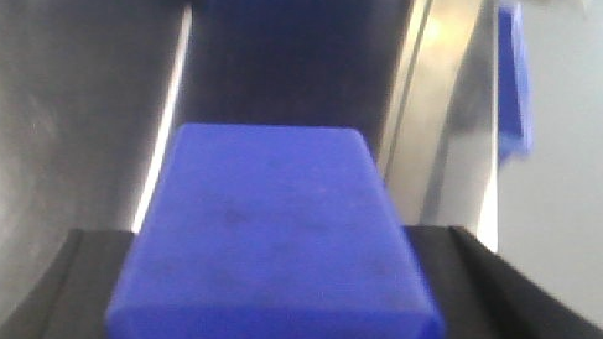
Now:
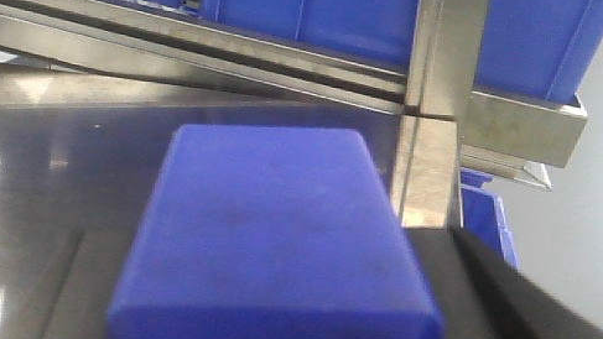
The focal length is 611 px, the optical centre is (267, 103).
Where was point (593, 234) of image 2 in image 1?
[600, 41]
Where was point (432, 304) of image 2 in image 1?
on the gripper
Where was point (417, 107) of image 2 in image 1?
out of view
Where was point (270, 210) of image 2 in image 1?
moved
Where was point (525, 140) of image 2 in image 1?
out of view
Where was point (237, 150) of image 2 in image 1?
moved
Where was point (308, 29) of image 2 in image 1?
out of view
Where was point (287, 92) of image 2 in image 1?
out of view
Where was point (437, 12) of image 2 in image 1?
out of view
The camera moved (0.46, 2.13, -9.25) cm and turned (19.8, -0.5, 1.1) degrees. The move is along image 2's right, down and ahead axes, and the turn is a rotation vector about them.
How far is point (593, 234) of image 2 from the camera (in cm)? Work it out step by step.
Same point in image 1: (600, 41)
Lens distortion: small
Corrected for the turn = (600, 41) rotated by (-19.8, 0.5, -1.1) degrees = (616, 249)
Shift in x = 616 - 593 = 23 px
Pixels from centre = 616 - 267 = 349 px
Depth = (focal length * move right - pixels from centre * move ahead) / shift = (611 * 0.46 - 349 * (-9.25)) / 23 = (281.06 - (-3228.25)) / 23 = 3509.31 / 23 = 152.6 cm
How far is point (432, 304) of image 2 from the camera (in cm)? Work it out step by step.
Same point in image 1: it moves with the camera, so can't triangulate
Estimated depth ≈ 7.5 cm
